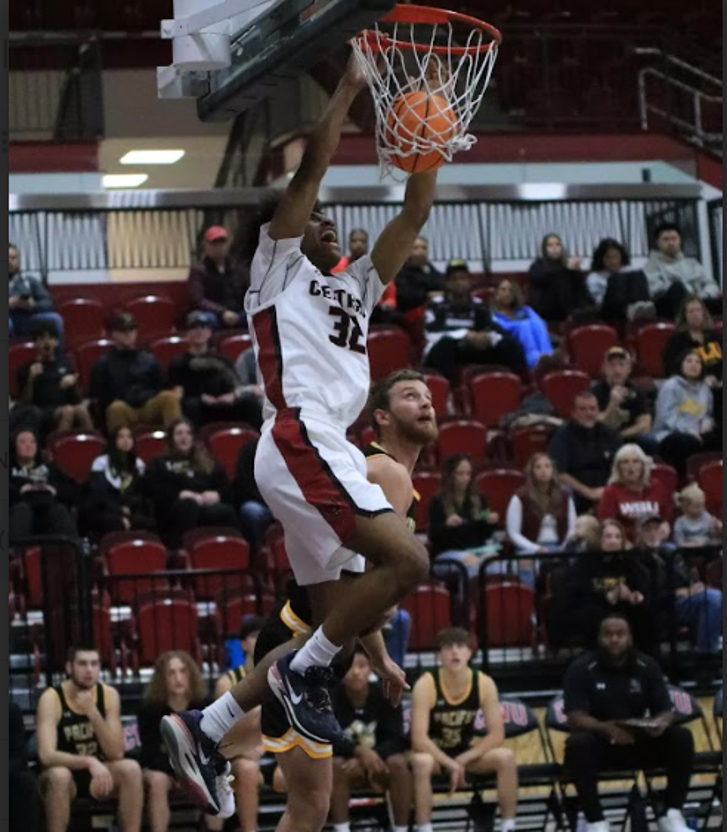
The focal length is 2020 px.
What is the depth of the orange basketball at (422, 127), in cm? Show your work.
Endpoints: (420, 90), (420, 173)
Physical size ≈ 27.7 cm
Size in the image = 173 - 90 = 83 px
Depth = focal length * physical size / size in the image = 2020 * 27.7 / 83 = 674.1 cm
